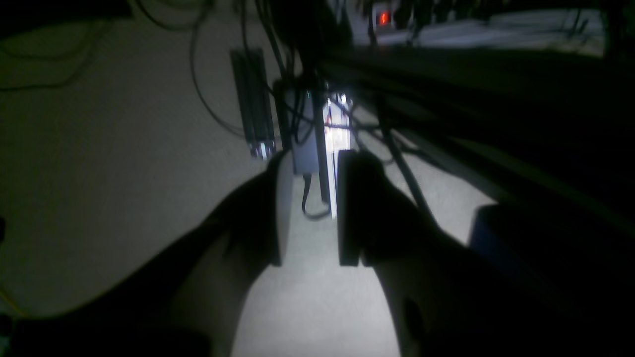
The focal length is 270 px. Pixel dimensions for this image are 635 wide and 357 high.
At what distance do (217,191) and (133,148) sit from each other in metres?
0.20

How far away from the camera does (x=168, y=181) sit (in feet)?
2.10

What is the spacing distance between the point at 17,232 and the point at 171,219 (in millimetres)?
362

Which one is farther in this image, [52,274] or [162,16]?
[52,274]

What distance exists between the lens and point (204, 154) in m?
0.62

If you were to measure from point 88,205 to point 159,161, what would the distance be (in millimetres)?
211

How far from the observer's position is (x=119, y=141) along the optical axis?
588 mm

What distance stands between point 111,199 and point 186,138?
9.63 inches

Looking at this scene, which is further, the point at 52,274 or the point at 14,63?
the point at 52,274

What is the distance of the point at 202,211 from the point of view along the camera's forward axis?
0.68 metres

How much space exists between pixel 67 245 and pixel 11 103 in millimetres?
356

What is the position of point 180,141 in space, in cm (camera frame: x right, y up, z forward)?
(-32.1, 9.0, 60.7)

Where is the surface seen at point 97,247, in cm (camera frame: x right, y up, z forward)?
(-57.8, -16.9, 68.6)

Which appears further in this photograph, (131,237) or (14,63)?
(131,237)

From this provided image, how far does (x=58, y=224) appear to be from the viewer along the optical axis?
0.65 metres

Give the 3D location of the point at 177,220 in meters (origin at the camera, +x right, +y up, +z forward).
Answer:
(-0.370, -0.101, 0.683)

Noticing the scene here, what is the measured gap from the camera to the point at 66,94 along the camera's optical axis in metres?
0.53

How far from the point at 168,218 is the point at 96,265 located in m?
0.25

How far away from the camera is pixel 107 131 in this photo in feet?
1.88

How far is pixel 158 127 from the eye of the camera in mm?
588

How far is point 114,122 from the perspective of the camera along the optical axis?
0.57 metres
